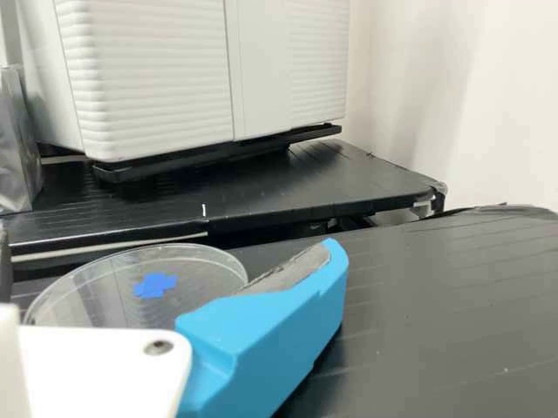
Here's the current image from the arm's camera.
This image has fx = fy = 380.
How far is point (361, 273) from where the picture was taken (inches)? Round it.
About 8 inches.
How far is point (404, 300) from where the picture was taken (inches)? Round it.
About 7 inches.
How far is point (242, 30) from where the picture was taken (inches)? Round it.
About 14 inches.
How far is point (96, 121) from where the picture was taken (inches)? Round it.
About 12 inches.
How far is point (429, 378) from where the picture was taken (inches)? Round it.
About 5 inches.
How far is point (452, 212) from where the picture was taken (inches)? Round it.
About 10 inches.
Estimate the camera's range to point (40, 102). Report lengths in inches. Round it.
About 15 inches.
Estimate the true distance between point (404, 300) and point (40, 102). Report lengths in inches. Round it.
About 15 inches.
